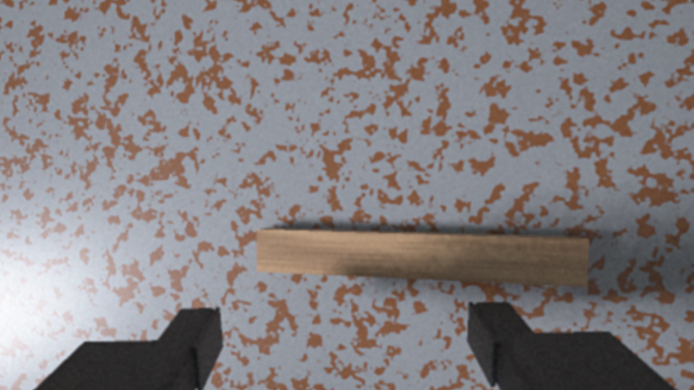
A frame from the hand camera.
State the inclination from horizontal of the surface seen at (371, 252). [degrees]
0

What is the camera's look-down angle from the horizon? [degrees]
81

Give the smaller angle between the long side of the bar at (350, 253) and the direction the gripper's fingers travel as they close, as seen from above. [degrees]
2

